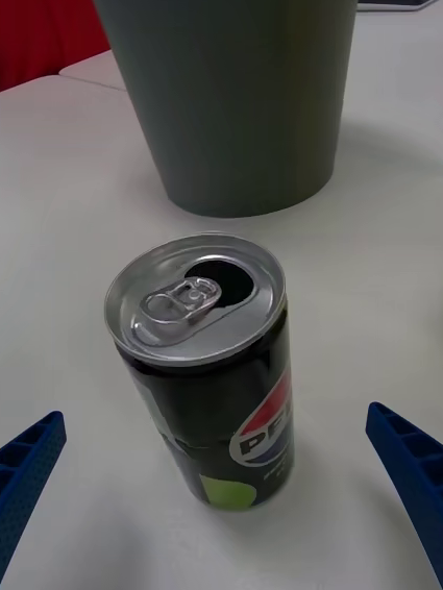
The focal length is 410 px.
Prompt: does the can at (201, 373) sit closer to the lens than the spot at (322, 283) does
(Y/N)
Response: Y

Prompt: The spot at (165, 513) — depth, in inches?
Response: around 6.6 inches

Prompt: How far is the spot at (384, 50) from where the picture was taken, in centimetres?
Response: around 57.2 centimetres

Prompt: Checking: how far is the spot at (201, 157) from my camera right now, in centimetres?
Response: around 29.9 centimetres

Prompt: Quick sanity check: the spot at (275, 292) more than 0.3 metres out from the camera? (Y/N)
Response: N

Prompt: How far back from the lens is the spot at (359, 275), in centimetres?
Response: around 26.1 centimetres

